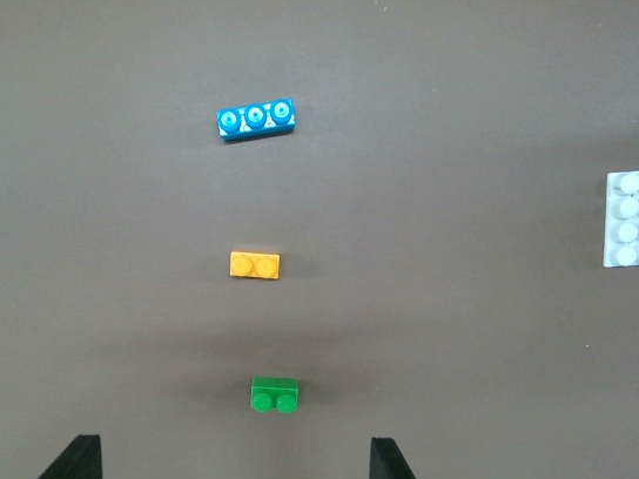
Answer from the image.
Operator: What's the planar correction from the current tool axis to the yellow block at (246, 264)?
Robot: left 17 mm; up 39 mm
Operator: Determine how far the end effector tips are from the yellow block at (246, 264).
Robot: 426 mm
